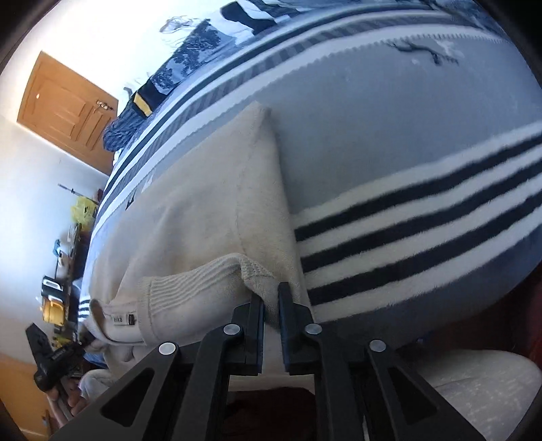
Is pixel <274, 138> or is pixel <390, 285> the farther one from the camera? Pixel <274, 138>.
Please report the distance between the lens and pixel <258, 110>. Close to 211 millimeters.
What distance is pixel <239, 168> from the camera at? I'd estimate 186 millimeters.
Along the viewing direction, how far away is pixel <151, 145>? 483 millimeters.
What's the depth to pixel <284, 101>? About 223 millimeters from the camera.
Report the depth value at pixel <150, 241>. About 212 millimeters from the camera.
